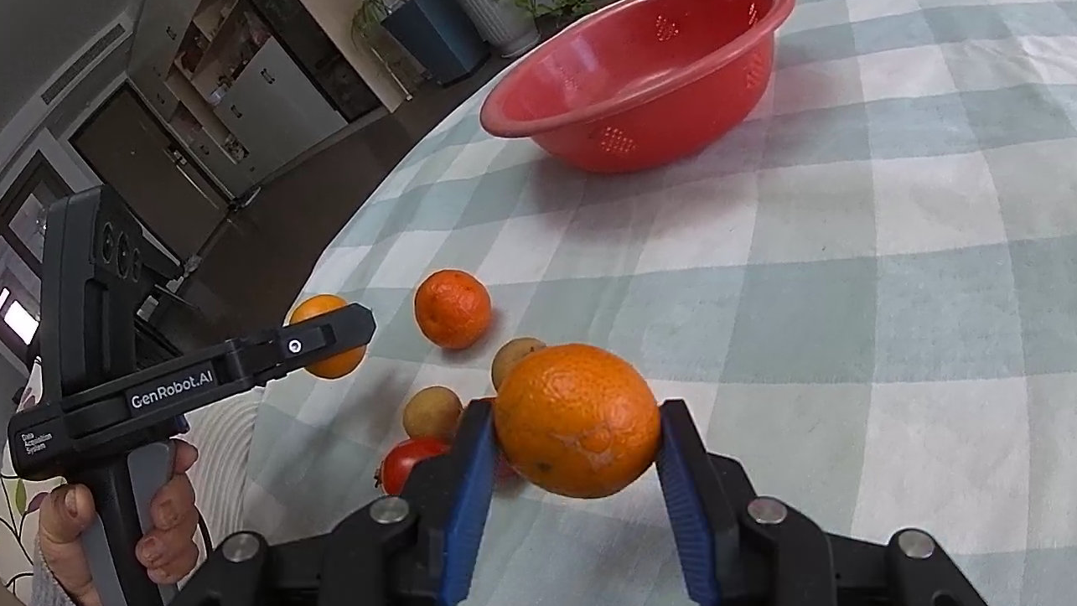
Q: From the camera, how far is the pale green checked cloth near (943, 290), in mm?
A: approximately 143 mm
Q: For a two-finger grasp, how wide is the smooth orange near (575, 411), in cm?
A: approximately 3.6 cm
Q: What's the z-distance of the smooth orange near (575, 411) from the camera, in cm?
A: approximately 10.3 cm
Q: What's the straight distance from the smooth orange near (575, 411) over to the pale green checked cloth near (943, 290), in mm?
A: approximately 134 mm
